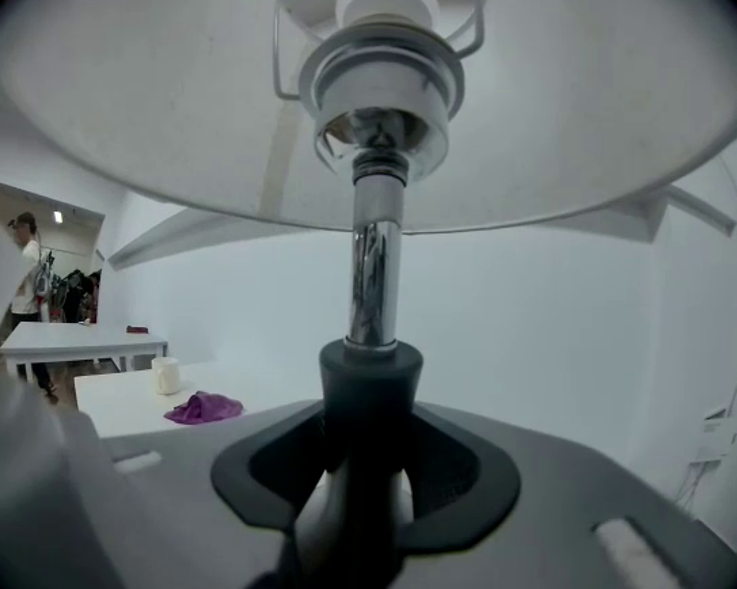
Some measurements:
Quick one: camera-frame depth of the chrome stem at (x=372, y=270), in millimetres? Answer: 74
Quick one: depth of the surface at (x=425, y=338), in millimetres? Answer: 535
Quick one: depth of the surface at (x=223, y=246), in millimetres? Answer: 859
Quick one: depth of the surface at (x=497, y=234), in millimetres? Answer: 503
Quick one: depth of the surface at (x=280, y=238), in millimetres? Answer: 738
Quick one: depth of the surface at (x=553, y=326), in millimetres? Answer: 436
